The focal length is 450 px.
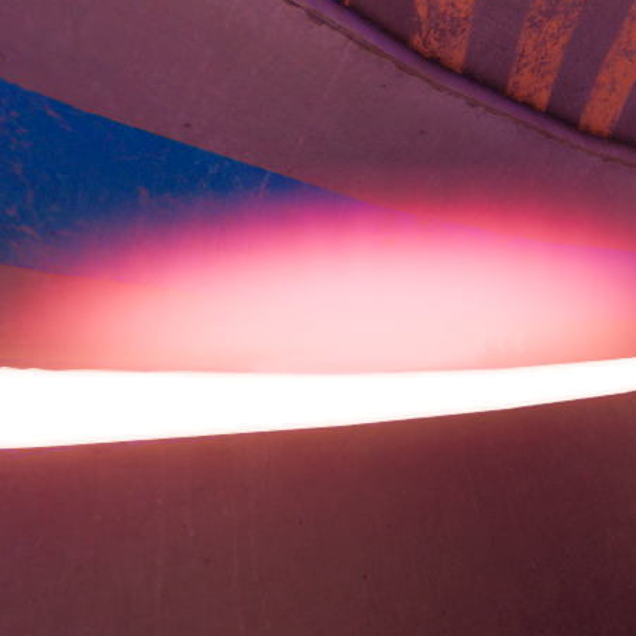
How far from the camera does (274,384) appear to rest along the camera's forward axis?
21.2 ft

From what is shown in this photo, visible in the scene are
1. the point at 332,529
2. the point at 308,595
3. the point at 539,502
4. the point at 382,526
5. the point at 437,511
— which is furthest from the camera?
the point at 539,502

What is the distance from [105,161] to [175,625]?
15.1ft

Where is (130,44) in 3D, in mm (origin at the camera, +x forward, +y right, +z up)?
(4401, -1628, 2365)

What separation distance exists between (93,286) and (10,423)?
160 cm

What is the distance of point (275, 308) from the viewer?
6057mm

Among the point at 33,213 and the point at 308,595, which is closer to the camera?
the point at 33,213

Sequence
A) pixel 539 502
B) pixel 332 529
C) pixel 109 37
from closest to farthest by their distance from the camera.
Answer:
pixel 109 37 < pixel 332 529 < pixel 539 502

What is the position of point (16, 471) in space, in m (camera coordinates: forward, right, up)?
(4.17, -2.73, -1.42)

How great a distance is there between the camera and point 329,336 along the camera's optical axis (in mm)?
6492

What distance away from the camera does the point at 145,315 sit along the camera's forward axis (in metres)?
5.15

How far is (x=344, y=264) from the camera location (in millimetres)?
6644

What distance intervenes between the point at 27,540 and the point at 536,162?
317 inches

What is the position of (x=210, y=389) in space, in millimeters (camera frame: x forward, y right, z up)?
(5931, -1382, -973)

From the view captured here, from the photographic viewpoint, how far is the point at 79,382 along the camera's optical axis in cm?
514

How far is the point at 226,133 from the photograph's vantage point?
16.9 ft

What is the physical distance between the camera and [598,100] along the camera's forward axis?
24.2ft

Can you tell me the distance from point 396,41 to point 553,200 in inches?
156

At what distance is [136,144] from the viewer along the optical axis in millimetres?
4855

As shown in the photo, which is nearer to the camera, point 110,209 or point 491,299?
point 110,209

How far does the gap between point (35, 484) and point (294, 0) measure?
16.9 feet

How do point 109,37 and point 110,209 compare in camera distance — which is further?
point 110,209

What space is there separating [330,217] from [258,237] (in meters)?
1.04
